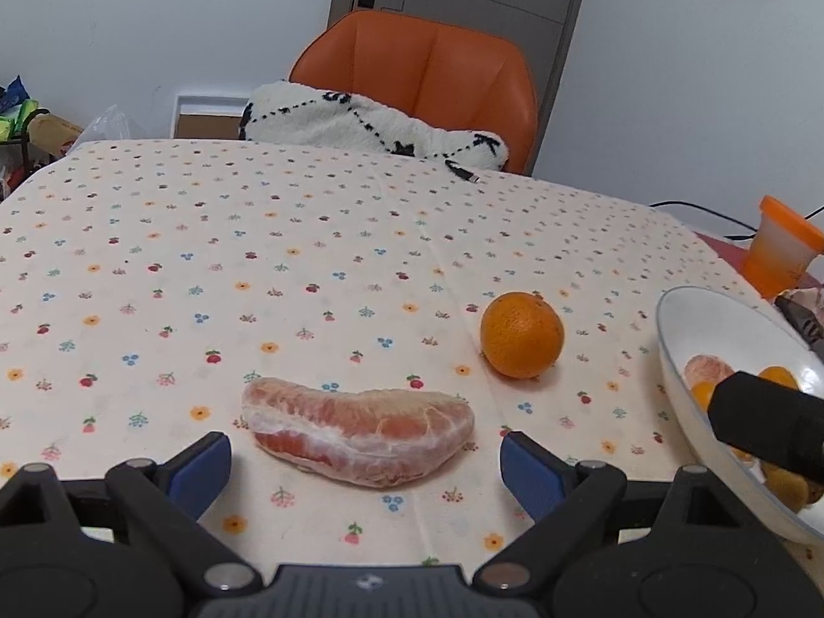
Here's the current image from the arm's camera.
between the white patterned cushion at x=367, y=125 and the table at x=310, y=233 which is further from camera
the white patterned cushion
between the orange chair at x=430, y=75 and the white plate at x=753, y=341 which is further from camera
the orange chair
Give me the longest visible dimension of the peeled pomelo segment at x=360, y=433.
0.080 metres
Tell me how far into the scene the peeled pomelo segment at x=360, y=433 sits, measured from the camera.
0.155 metres
